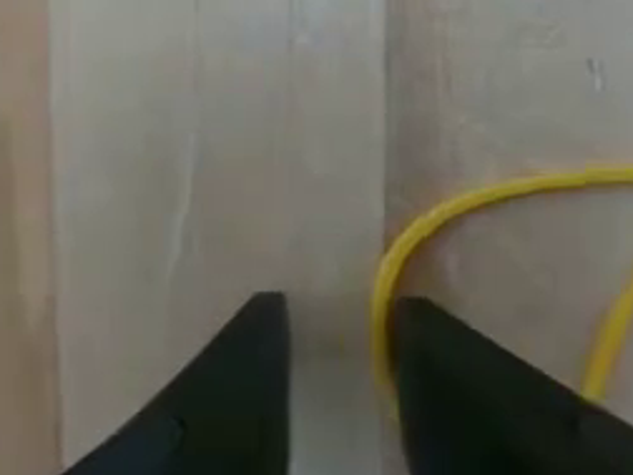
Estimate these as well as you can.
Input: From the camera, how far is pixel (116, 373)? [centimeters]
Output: 10.7 cm
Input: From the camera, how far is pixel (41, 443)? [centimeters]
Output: 10.7 cm
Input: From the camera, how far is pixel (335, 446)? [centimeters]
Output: 11.1 cm
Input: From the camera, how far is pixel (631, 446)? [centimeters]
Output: 6.9 cm
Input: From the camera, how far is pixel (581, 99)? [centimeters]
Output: 10.7 cm
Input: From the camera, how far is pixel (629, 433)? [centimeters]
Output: 7.2 cm
